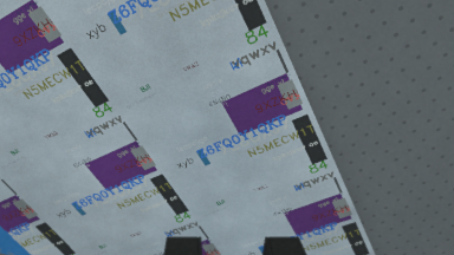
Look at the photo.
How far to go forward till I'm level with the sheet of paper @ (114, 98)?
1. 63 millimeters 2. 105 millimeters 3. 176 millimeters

2.

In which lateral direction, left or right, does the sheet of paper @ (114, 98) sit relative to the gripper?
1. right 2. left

2.

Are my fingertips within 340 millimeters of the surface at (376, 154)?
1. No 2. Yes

2.

